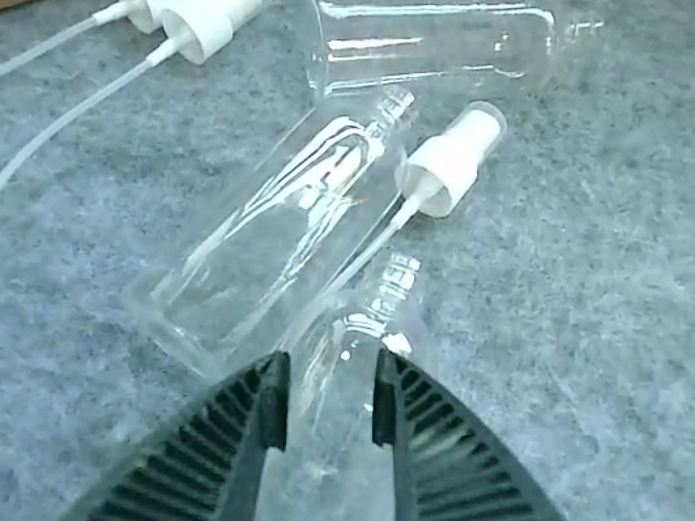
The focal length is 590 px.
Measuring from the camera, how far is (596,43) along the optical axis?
0.26 metres

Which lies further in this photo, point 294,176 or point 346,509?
point 294,176

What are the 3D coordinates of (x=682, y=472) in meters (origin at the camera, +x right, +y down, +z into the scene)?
(0.095, 0.060, 0.170)

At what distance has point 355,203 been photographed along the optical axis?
0.20 meters

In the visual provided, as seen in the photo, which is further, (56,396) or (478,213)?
(478,213)

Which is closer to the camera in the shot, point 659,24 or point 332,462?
point 332,462

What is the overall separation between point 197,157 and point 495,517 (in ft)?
0.53

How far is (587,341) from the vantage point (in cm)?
18.7

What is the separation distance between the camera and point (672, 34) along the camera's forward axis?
26.3 centimetres

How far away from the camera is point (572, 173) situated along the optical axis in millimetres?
219

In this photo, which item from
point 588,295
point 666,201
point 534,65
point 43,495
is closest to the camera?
point 43,495

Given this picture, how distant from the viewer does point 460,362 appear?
18.0 cm

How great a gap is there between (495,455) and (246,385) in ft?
0.16

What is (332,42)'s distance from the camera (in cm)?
24.2

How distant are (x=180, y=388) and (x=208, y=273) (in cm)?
3.7

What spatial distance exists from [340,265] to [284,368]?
0.07 metres

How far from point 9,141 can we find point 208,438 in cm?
15.8

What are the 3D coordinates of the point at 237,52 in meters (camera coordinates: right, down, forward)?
(-0.044, -0.083, 0.234)

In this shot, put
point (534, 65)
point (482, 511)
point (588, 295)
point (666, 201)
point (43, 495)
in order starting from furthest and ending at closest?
point (534, 65) > point (666, 201) > point (588, 295) > point (43, 495) > point (482, 511)

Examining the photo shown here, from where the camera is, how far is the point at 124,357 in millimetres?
171

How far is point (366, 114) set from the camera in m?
0.22

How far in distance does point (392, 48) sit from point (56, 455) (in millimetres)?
190

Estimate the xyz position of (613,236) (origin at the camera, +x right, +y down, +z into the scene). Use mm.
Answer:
(92, -8, 207)
